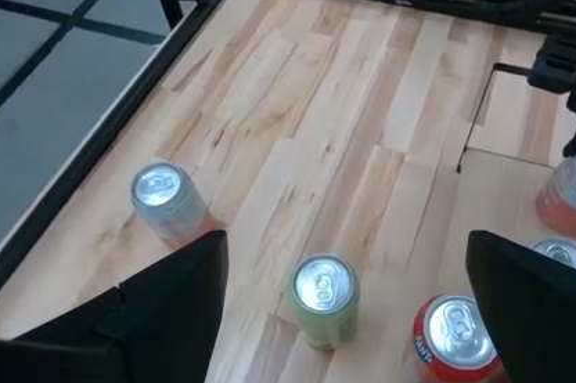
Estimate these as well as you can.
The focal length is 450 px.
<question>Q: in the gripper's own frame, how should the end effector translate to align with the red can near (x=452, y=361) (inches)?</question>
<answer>Right by 3.6 in, then down by 6.9 in.</answer>
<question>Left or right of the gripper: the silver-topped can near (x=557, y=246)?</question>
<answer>Right.</answer>
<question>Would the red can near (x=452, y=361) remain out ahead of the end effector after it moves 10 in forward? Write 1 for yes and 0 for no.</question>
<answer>0</answer>
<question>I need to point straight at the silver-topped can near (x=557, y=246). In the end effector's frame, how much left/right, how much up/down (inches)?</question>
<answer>Right by 7.3 in, then down by 4.7 in.</answer>
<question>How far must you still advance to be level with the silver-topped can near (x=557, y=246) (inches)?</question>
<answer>8.5 in.</answer>
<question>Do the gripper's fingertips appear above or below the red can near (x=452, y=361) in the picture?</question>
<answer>Above.</answer>
